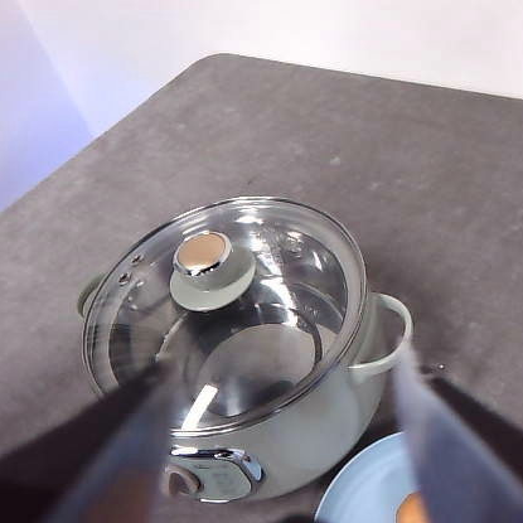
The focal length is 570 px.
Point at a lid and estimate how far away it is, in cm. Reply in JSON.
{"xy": [269, 300], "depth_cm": 56.9}
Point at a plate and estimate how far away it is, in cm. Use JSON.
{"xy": [362, 516], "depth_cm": 45.0}
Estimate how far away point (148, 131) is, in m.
0.949
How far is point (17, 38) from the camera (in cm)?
146.1
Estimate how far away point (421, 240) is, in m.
0.642
